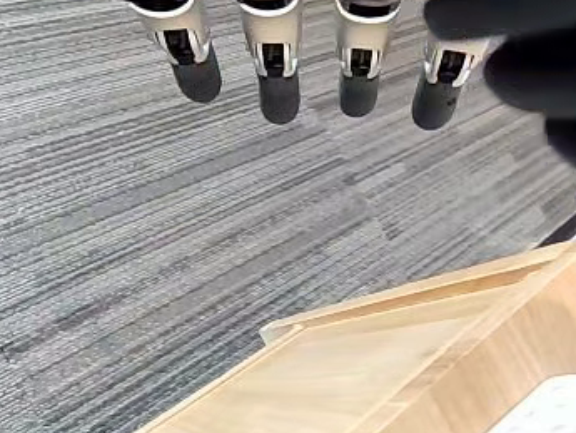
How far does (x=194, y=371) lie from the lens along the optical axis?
0.571 meters

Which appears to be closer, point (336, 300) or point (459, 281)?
point (459, 281)

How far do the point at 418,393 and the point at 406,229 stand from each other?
57.3 cm

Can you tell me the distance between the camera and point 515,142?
2.898ft

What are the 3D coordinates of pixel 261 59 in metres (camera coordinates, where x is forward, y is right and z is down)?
(0.167, -0.009, -0.052)

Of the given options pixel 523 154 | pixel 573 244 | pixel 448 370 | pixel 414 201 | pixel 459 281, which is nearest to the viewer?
pixel 448 370

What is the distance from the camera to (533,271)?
0.234 m

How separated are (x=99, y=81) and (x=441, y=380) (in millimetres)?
555

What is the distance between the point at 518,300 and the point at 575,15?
0.174 m

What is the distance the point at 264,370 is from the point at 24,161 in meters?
0.334

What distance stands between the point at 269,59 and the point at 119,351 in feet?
1.491

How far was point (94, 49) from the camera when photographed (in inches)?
24.53

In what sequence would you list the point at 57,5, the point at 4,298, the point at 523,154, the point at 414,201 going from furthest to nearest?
the point at 523,154, the point at 414,201, the point at 57,5, the point at 4,298

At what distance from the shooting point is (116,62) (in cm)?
62.9

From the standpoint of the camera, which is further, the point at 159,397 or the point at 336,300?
the point at 336,300

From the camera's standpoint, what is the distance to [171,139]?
24.80 inches

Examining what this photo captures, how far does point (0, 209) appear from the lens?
1.797ft

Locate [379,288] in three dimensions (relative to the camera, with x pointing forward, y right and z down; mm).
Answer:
(691, 126, 100)

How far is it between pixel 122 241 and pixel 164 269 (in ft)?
0.173

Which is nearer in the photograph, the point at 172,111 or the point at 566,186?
the point at 172,111

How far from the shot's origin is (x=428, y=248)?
0.742m

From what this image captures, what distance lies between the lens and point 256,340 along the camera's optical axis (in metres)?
0.606

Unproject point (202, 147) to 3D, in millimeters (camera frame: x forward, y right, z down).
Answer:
(643, -104, -85)
